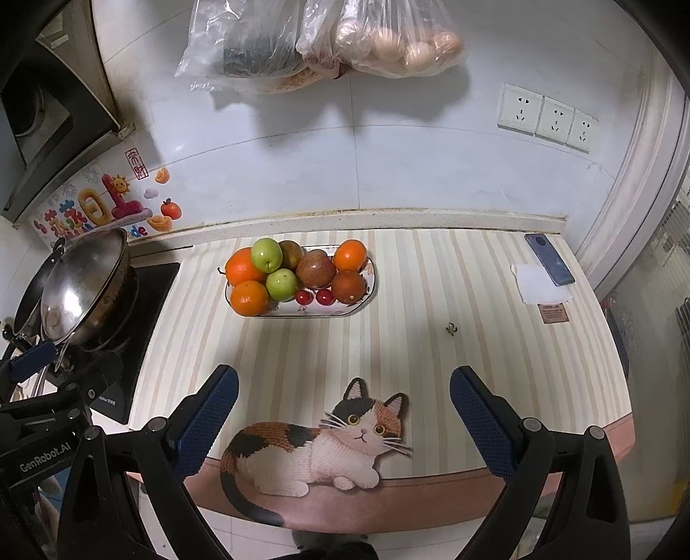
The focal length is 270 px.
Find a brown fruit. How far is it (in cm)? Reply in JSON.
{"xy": [317, 271], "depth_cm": 44.5}
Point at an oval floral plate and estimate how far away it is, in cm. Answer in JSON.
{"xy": [291, 308], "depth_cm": 46.5}
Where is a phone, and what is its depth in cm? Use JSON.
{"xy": [540, 244], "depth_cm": 51.5}
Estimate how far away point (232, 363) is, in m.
0.418
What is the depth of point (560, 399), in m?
0.315
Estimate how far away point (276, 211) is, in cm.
56.2
